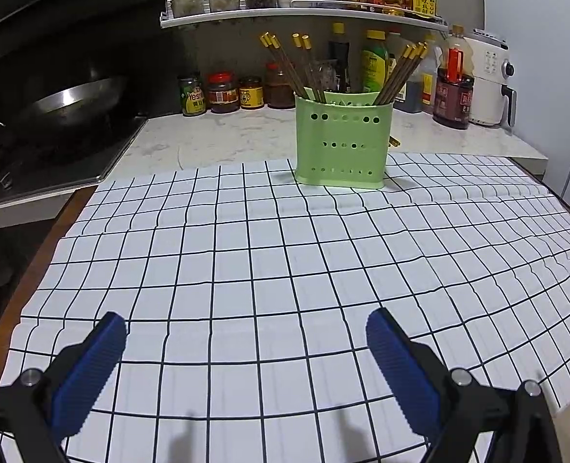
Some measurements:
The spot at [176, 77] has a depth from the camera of 743 millimetres.
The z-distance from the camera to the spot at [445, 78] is 659 millimetres.
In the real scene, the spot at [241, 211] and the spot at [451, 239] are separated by 277 millimetres, point to point.
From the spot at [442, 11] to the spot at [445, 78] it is 345 millimetres.
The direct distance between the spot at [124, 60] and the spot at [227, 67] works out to 307 millimetres.
